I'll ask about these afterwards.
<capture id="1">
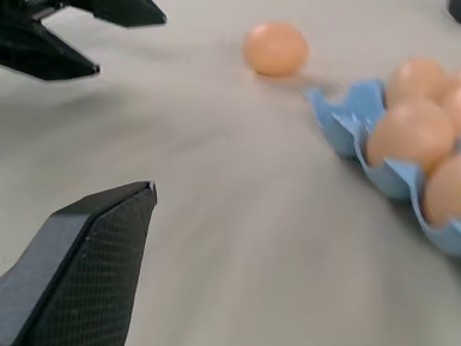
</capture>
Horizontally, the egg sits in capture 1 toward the right.
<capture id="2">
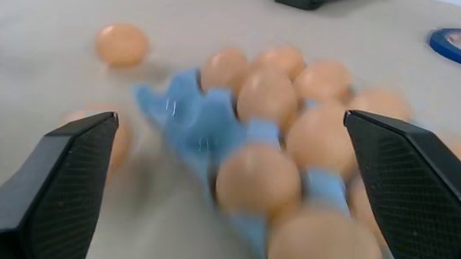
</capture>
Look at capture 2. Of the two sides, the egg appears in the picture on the left.
